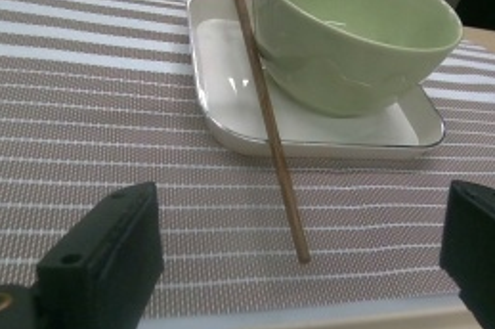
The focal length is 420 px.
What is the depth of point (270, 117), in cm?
21.0
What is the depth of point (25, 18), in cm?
25.0
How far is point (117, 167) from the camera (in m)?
0.19
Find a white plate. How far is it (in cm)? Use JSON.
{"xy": [392, 134], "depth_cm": 25.7}
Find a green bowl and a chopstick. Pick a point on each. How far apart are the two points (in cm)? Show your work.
Green bowl: at (344, 12), depth: about 28.2 cm
Chopstick: at (283, 173), depth: about 19.1 cm
Gap in the image plane: about 12.1 cm
Depth gap = 28.2 - 19.1 = 9.1 cm
Distance = sqrt(gap in the image plane^2 + depth gap^2) = sqrt(12.1^2 + 9.1^2) = 15.1 cm
